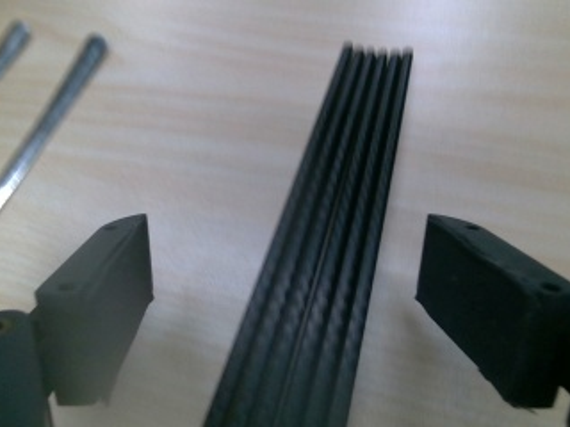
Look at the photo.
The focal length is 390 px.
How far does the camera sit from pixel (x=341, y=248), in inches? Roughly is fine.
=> 5 in.
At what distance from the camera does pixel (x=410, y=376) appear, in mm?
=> 107 mm.
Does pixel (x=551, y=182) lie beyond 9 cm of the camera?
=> Yes.
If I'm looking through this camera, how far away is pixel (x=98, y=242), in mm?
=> 76 mm.
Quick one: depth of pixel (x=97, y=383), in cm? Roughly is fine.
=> 7 cm.
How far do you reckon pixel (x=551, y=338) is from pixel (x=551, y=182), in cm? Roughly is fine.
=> 9 cm.
